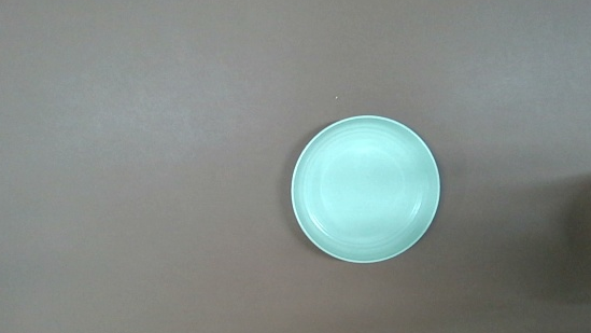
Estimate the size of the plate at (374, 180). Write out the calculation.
Actual size ≈ 18.6 cm
Edges: (312, 242), (418, 137)
Size in pixels = √((418 - 312)² + (242 - 137)²) = 149 px
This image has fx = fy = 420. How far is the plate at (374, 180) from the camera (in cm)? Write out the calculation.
Distance from the camera = focal length · actual size / size in pixels = 420 · 18.6 / 149 = 52.4 cm
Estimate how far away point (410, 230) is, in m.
0.53
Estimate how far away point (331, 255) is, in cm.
54.5
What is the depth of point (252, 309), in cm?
56.8
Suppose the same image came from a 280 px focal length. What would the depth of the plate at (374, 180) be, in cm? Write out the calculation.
Distance from the camera = focal length · actual size / size in pixels = 280 · 18.6 / 149 = 35.0 cm
